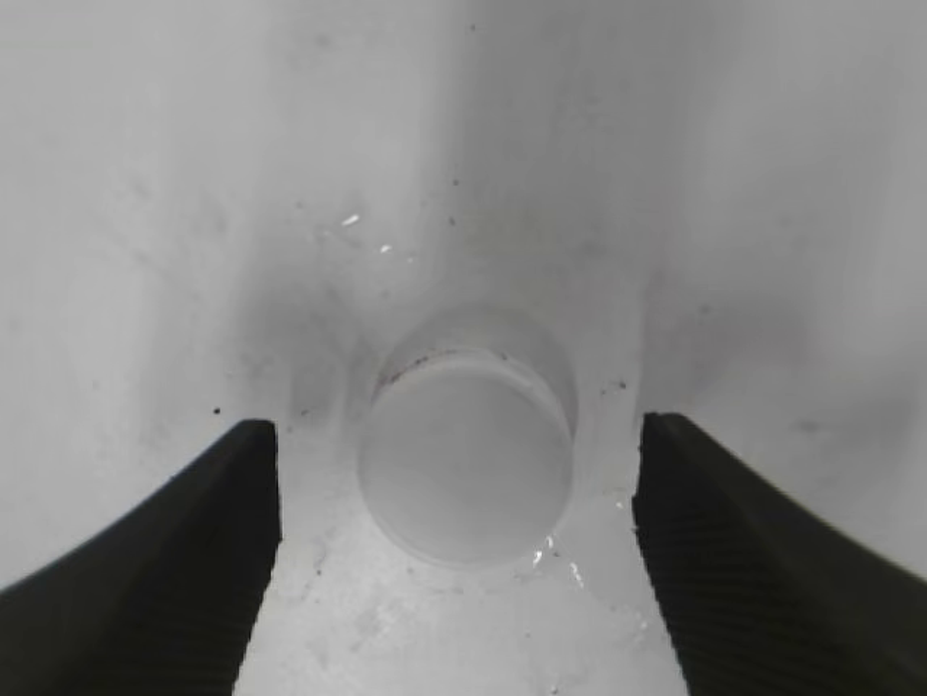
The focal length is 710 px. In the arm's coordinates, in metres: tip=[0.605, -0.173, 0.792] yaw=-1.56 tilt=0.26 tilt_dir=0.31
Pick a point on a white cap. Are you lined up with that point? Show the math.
White cap: at (464, 457)
Where the gripper would land: (464, 442)
Gap right in the image ≈ 0.000 m
Gap up in the image ≈ -0.003 m
Image right, in the arm's axes = (cos(yaw), sin(yaw)) = (cos(-1.56), sin(-1.56)) = (0.011, -1.000)
Image up, in the arm's axes = (-sin(yaw), cos(yaw)) = (1.000, 0.011)
Move = gap right · image right + gap up · image up = 0.000 · (0.011, -1.000) + (-0.003) · (1.000, 0.011) = (-0.003, 0.000) m
Target = tip + move = (0.605, -0.173) + (-0.003, 0.000) = (0.602, -0.173) m
Length of the move = √((-0.003)² + 0.000²) = 0.003 m
Lined up (within 0.02 m)? 0.003 < 0.02, so yes
